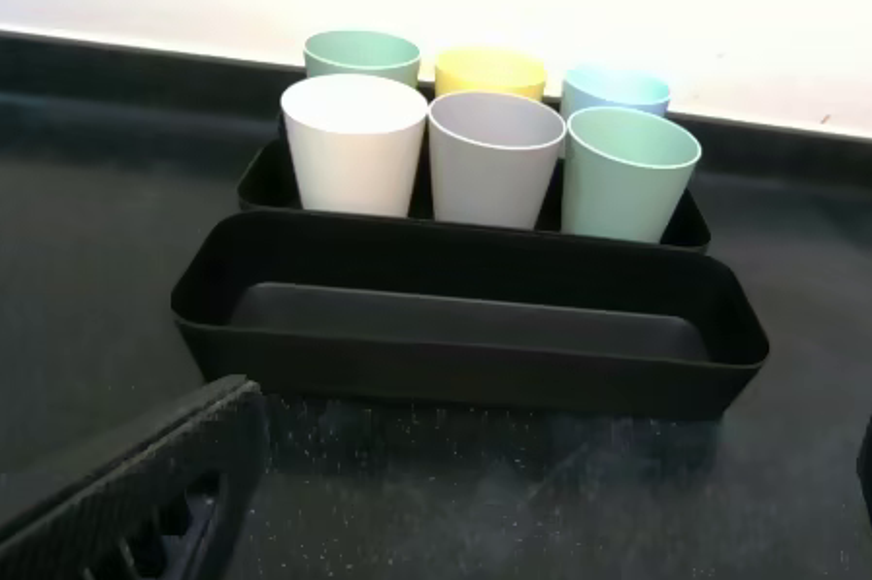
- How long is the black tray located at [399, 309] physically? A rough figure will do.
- 0.28 m
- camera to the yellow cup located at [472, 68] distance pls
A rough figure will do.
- 0.47 m
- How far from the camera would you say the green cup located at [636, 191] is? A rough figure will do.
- 0.36 m
